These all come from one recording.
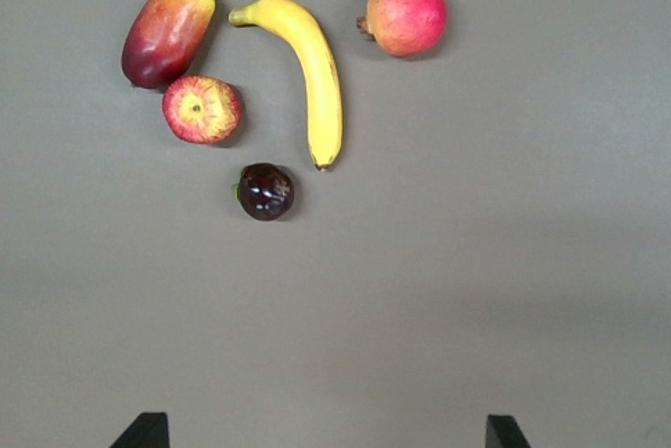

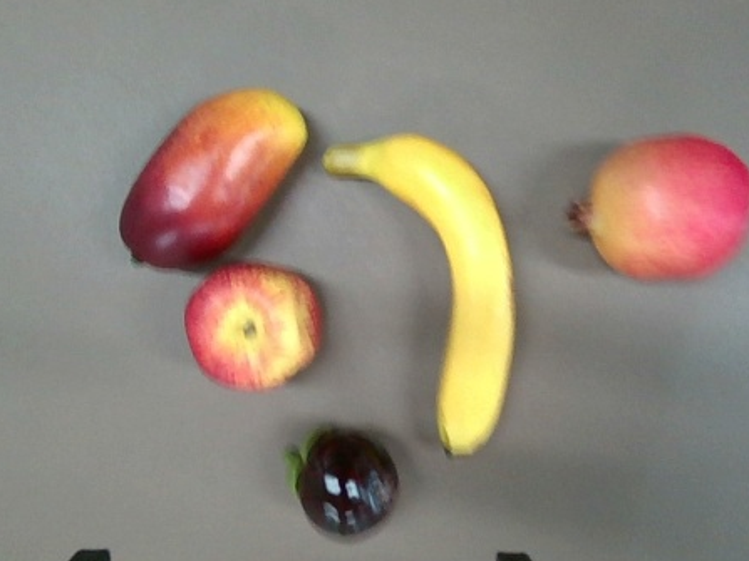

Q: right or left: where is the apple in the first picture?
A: Left
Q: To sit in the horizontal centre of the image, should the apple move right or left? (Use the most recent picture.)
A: Right
